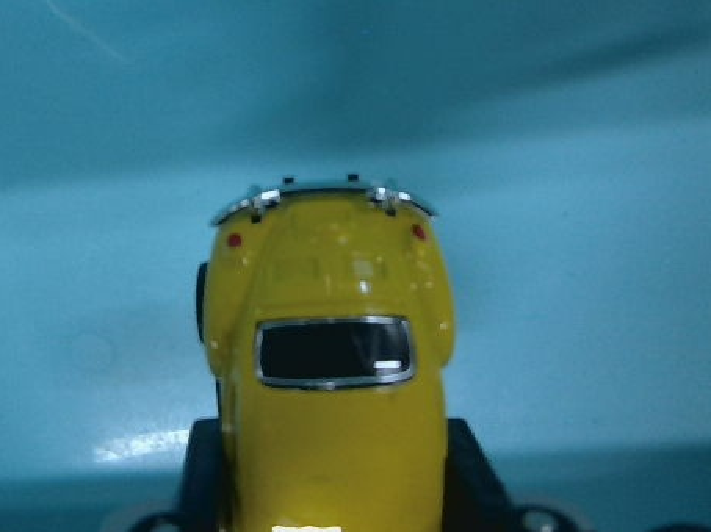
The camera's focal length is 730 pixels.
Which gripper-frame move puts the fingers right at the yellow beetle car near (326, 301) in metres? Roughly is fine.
0.00 meters to the left, 0.04 meters up, 0.03 meters back
